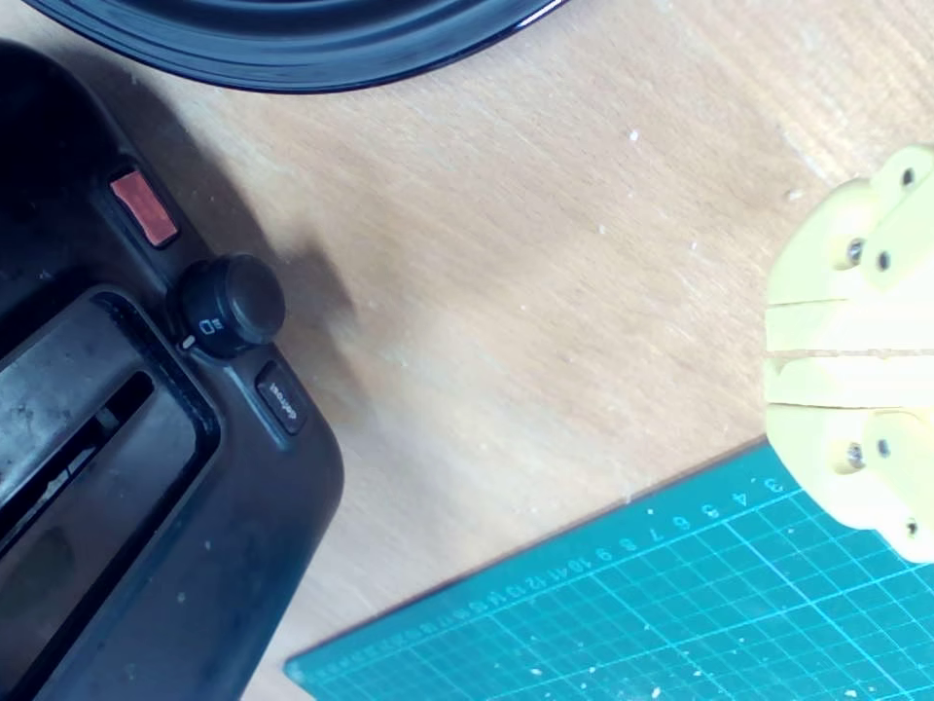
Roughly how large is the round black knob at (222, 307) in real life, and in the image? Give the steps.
True span ~ 3.8 cm
Endpoints: (186, 323), (279, 285)
Span in the image = sqrt((279 - 186)**2 + (323 - 285)**2) = 100 px
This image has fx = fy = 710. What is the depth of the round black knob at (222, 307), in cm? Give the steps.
Distance = focal length * true span / span in the image = 710 * 3.8 / 100 = 27.0 cm
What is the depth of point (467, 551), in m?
0.40
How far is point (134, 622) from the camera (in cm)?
22.1
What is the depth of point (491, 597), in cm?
40.6
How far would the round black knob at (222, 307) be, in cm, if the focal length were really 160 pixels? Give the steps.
Distance = focal length * true span / span in the image = 160 * 3.8 / 100 = 6.1 cm
